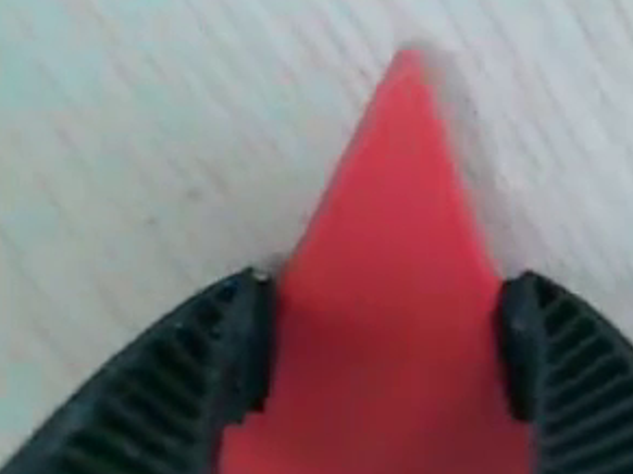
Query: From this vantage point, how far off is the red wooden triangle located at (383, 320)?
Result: 120 millimetres.
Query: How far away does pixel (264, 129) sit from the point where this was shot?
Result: 114 millimetres.
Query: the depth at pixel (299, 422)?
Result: 128 millimetres.
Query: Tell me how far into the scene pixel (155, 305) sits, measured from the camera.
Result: 128 millimetres.
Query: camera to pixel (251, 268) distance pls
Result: 120 millimetres.
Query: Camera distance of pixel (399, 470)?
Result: 130 millimetres.
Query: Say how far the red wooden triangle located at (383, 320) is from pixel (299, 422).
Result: 19 millimetres.
